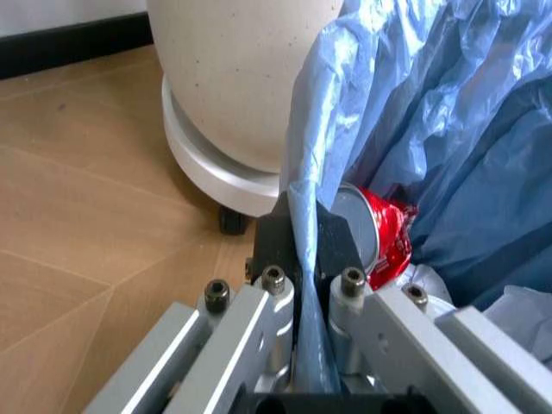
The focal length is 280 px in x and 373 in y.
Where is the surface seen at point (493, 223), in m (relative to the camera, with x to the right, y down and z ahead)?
(0.167, 0.009, 0.212)

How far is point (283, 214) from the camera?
0.120 metres

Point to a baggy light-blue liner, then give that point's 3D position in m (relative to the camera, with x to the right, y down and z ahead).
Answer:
(448, 129), at (0.119, -0.040, 0.191)

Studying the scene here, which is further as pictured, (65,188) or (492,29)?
(65,188)

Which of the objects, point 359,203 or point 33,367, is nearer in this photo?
point 359,203

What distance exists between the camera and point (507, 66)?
16.7 centimetres

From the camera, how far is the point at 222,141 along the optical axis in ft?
1.248

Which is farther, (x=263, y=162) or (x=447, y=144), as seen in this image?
(x=263, y=162)

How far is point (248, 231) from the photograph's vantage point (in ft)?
1.667

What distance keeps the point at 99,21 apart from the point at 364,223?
0.689 m

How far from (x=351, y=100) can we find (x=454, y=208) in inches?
5.89

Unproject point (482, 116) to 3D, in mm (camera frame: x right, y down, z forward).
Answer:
(136, -45, 182)

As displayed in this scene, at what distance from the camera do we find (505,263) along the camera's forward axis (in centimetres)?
21.3

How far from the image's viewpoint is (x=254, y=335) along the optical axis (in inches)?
2.94

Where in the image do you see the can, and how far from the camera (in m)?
[379, 234], 0.184 m

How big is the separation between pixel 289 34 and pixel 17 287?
1.504 ft

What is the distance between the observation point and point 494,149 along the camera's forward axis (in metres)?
0.198

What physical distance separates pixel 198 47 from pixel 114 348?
32.3 centimetres

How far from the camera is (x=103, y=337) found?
1.288ft
